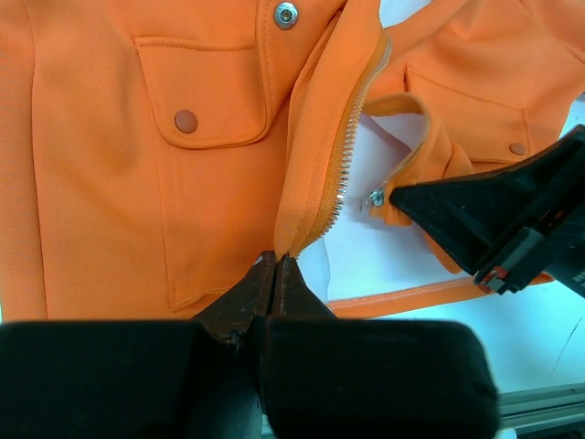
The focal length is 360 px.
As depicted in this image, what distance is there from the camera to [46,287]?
202 millimetres

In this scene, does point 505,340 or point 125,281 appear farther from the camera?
point 505,340

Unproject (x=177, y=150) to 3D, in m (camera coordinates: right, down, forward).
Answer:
(-0.075, -0.047, 0.234)

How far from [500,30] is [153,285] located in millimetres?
413

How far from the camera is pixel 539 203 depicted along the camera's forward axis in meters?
0.19

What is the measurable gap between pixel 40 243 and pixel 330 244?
196mm

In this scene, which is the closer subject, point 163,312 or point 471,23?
point 163,312

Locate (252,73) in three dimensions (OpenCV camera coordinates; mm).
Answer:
(-28, -104, 249)

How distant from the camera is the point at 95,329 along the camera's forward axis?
0.03 m

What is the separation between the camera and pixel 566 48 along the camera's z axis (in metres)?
0.41

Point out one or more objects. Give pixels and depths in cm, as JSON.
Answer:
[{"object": "slider", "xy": [375, 197], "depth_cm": 28.6}]

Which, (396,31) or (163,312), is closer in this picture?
(163,312)

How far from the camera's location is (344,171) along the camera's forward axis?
0.15 m

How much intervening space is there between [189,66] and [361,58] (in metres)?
0.12

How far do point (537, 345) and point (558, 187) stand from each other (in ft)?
1.06

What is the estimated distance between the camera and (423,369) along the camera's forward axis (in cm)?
3.1

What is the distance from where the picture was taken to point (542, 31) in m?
0.40

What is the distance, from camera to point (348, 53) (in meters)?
0.17
